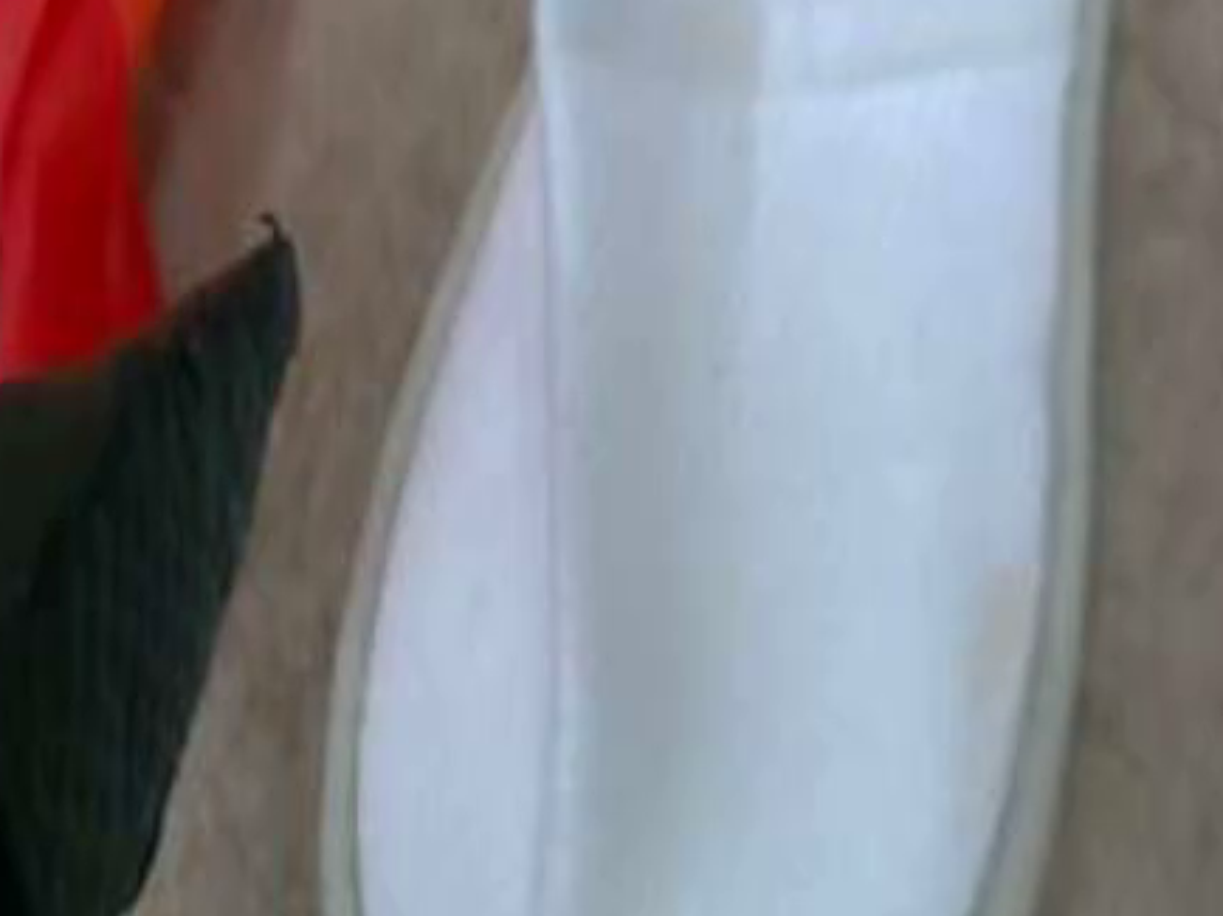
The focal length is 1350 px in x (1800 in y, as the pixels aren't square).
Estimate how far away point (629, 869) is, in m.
0.19
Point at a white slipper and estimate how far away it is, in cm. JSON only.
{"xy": [711, 635], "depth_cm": 19.2}
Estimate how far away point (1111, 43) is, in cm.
21.5
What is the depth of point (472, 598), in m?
0.20
